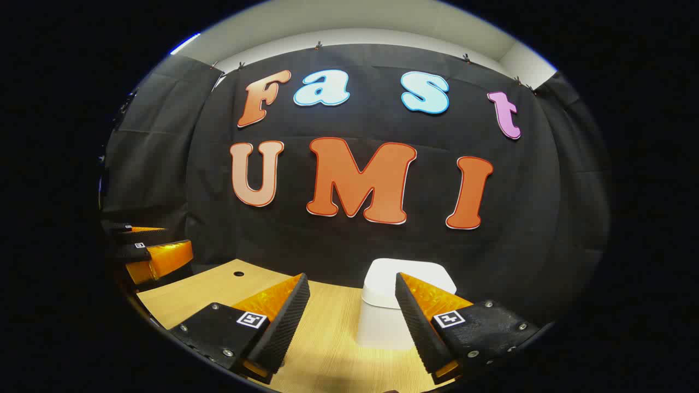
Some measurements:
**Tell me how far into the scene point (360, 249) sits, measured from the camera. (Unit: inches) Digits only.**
23.6

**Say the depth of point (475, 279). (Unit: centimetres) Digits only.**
54.4

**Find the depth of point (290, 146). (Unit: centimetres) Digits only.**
56.0

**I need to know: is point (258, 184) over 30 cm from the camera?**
yes

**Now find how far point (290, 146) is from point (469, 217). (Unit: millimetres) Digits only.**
702

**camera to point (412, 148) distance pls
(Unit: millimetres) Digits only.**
522

